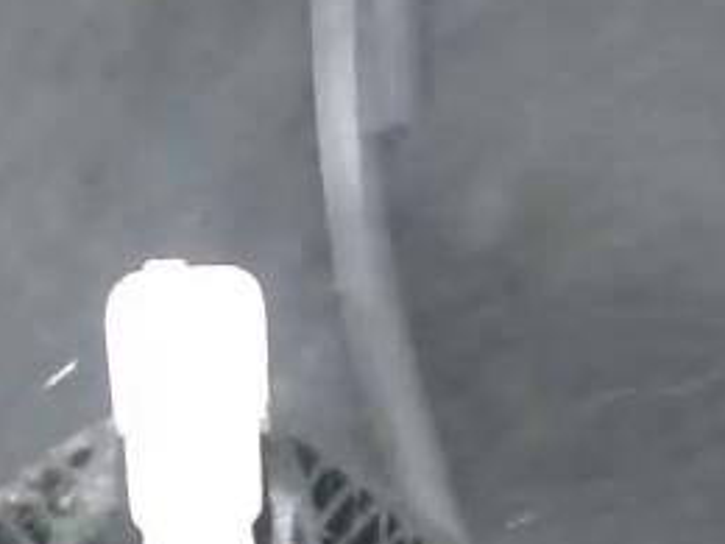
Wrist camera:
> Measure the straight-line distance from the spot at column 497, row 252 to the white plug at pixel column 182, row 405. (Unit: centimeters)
The distance separating the spot at column 497, row 252 and the white plug at pixel column 182, row 405 is roughly 5.6 centimeters.
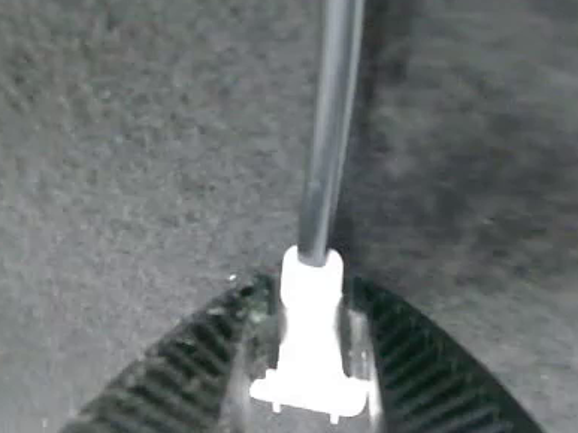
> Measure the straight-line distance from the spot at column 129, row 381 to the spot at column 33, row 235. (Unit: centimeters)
The distance separating the spot at column 129, row 381 and the spot at column 33, row 235 is roughly 4.3 centimeters.
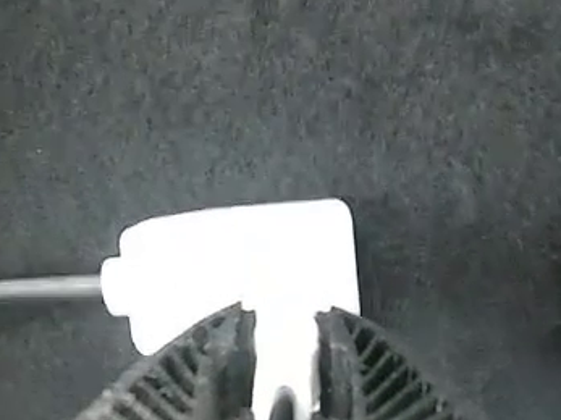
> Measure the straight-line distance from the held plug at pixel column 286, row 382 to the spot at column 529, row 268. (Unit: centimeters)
The distance separating the held plug at pixel column 286, row 382 and the spot at column 529, row 268 is roughly 6.6 centimeters.
